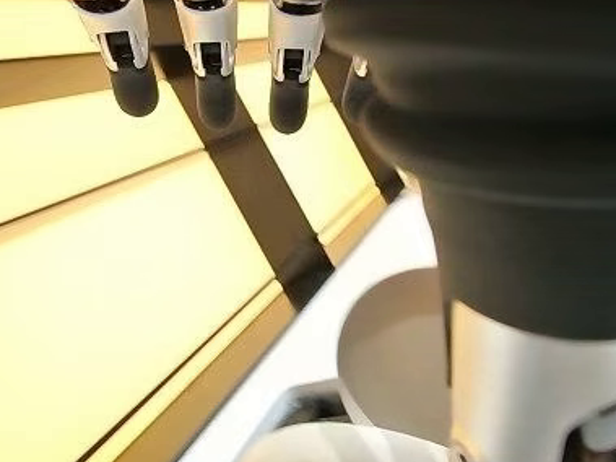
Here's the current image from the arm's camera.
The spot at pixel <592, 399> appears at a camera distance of 7.2 cm.
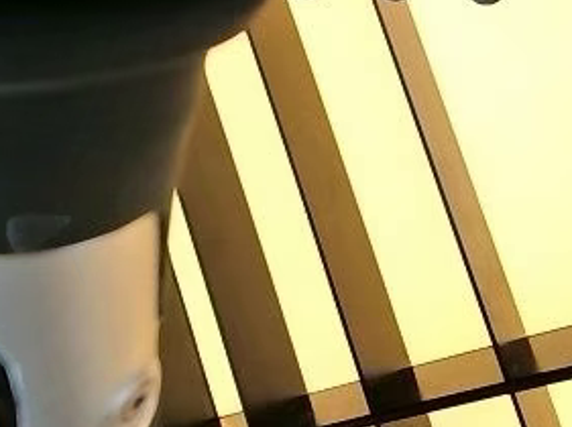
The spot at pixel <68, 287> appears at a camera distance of 7.0 cm.
